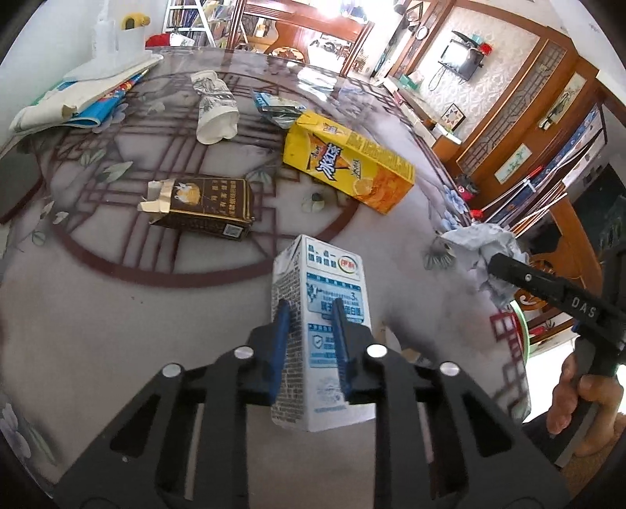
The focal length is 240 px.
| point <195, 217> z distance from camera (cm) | 15 |
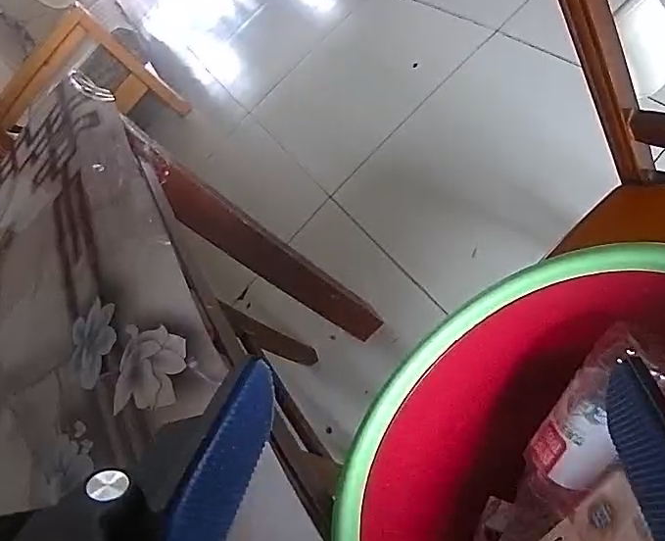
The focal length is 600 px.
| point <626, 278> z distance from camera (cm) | 27 |
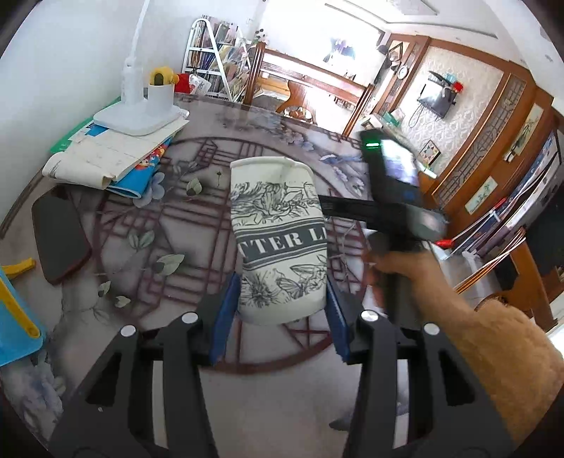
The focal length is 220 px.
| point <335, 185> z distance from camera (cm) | 45 |
